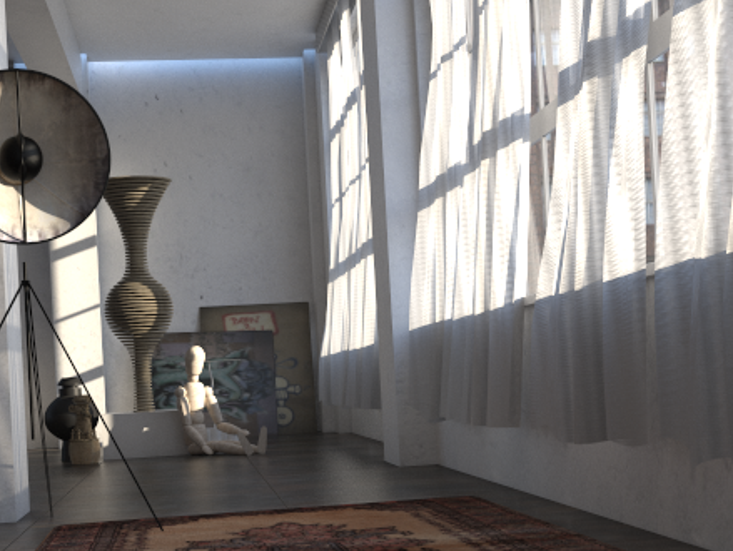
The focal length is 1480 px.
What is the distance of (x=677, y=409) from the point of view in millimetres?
3805

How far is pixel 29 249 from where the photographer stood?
15486 millimetres

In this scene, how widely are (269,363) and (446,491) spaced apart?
8.78 m

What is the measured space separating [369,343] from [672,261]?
6.93m

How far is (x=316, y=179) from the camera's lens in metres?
15.5

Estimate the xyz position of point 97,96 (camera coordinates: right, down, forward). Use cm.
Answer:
(-280, -187, 1569)

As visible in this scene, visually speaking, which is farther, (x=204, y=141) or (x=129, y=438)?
(x=204, y=141)

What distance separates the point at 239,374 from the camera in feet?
50.7

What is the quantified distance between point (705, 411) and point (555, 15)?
120 inches

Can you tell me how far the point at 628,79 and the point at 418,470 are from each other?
446 centimetres

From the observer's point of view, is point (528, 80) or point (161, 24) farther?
point (161, 24)

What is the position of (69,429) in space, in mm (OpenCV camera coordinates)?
(-2434, 1272, 12203)

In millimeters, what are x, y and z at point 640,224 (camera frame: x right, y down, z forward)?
(802, -149, 4311)

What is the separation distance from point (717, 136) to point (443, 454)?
5355mm

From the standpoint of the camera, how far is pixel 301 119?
15930 millimetres

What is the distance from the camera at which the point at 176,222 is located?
15684 mm

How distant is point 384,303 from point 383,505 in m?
3.08

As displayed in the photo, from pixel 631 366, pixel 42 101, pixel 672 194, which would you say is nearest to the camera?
pixel 672 194

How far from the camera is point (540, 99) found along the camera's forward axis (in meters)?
6.47

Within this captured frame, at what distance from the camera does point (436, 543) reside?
4.76 meters

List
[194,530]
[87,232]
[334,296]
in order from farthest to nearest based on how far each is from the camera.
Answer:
[87,232]
[334,296]
[194,530]

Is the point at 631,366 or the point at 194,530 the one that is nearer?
the point at 631,366

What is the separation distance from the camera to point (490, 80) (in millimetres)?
6462
